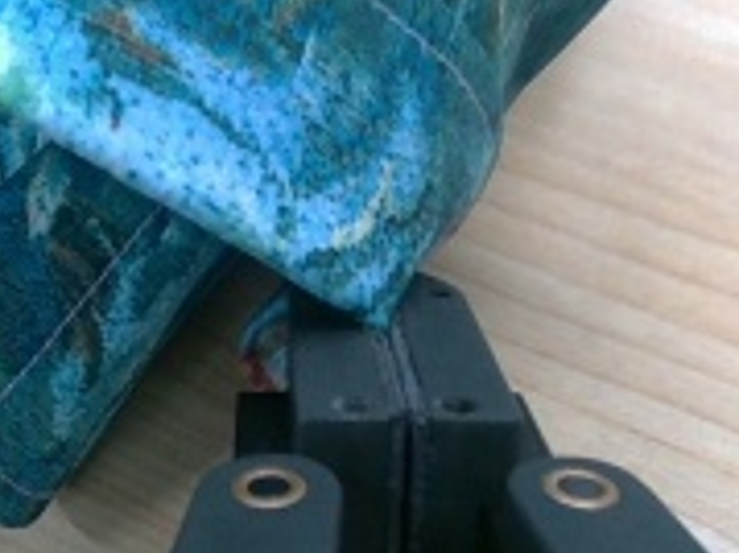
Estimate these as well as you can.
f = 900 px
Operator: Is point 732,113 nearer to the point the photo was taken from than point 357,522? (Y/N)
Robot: N
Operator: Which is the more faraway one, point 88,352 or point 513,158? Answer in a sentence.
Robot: Checking point 88,352 against point 513,158, the farther from the camera turns out to be point 513,158.
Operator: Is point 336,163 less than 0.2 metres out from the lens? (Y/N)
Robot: Y
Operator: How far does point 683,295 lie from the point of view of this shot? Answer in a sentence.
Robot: The camera is separated from point 683,295 by 0.169 metres.
